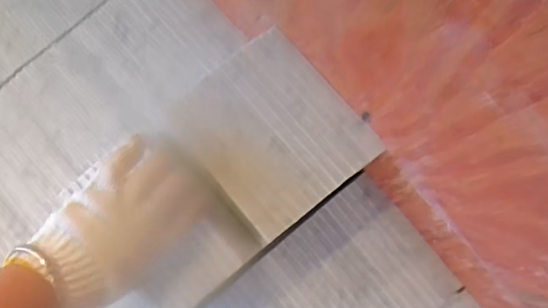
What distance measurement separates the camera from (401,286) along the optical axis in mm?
518

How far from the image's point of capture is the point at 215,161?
44.5 cm

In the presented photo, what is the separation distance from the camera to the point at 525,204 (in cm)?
33.5

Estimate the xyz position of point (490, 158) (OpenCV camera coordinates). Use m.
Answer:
(0.140, 0.003, 0.332)

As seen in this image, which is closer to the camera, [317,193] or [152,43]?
[317,193]

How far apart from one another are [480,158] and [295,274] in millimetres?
230

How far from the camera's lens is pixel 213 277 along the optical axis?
442 millimetres

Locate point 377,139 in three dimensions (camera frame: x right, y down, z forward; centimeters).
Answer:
(9.1, -1.3, 44.9)

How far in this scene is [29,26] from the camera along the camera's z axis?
55.6cm

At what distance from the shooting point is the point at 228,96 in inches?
17.91

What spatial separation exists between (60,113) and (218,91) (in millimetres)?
199

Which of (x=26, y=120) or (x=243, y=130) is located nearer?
(x=243, y=130)

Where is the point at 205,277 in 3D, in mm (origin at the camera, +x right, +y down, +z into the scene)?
(-60, 108, 442)

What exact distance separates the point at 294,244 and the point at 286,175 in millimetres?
90

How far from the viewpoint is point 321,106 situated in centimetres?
45.4

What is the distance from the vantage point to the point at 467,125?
331 millimetres

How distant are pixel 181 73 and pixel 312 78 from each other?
161 millimetres

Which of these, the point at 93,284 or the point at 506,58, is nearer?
the point at 506,58

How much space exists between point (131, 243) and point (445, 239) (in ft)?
0.938

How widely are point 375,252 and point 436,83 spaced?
0.785 ft

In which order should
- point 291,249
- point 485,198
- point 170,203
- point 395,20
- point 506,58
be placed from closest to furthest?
point 506,58 < point 395,20 < point 485,198 < point 170,203 < point 291,249

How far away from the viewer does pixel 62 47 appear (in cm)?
55.1

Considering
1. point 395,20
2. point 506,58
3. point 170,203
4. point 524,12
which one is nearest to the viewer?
point 524,12
